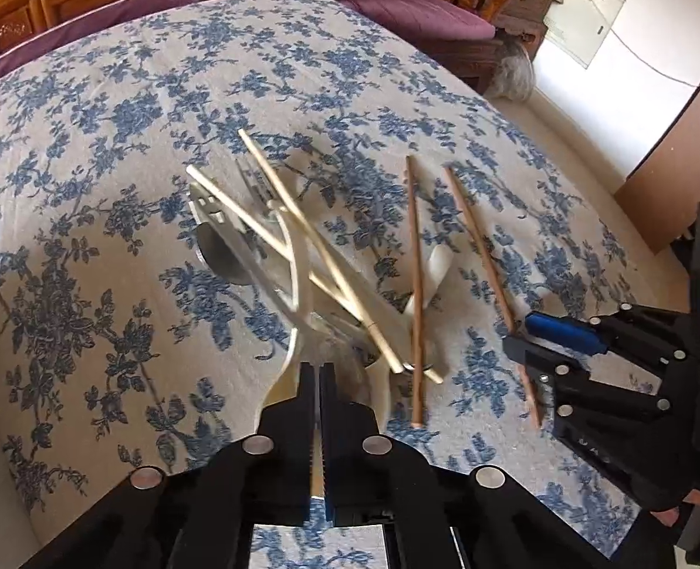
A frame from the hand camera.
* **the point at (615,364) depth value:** 23 cm
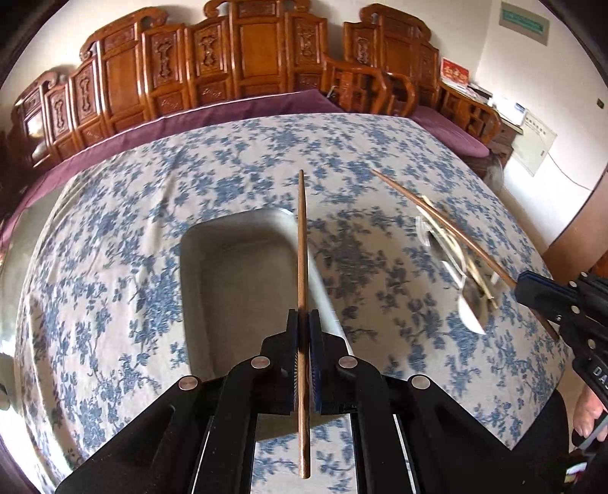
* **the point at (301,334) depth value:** 11 cm
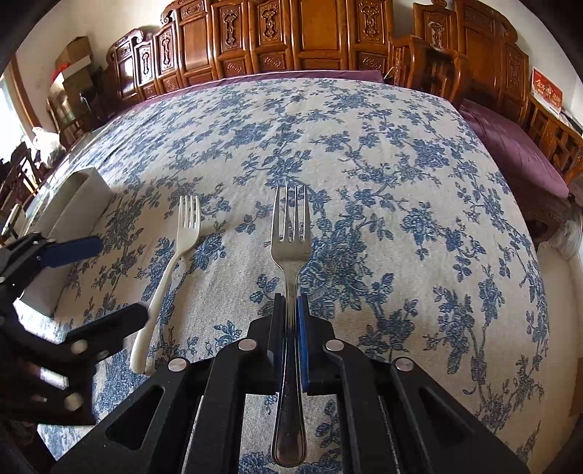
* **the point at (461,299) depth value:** 12 cm
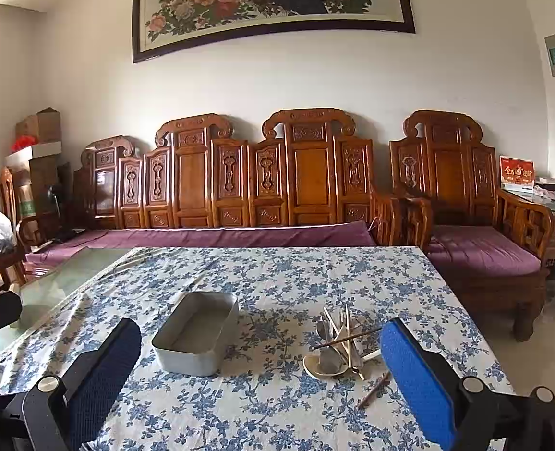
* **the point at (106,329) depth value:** 57 cm
